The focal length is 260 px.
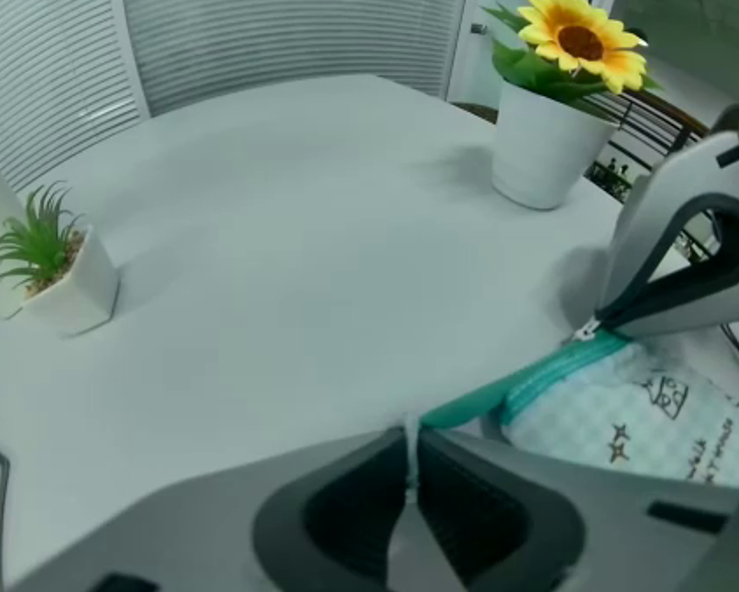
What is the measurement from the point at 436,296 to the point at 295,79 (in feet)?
3.058

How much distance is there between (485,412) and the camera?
4.35 inches

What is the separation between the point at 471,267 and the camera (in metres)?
0.168

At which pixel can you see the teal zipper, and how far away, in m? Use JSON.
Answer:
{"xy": [529, 382], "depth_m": 0.096}

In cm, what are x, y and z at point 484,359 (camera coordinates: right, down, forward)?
(6.0, 3.4, 12.8)

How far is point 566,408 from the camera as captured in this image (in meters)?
0.083

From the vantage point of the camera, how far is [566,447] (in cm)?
7.7

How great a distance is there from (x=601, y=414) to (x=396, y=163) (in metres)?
0.269

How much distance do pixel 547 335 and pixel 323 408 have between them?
0.431 feet

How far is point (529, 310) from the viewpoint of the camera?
145 millimetres

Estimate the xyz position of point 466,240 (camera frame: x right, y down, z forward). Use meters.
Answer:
(0.071, -0.041, 0.184)

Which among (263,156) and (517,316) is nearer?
(517,316)

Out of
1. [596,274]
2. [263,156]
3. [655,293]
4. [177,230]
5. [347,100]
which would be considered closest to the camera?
[655,293]

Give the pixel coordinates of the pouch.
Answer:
(652, 417)

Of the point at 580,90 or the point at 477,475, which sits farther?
the point at 580,90

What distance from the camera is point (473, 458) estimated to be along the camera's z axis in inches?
2.96

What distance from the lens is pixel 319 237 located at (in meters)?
0.188

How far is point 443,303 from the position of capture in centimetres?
15.1

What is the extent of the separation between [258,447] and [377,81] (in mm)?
744
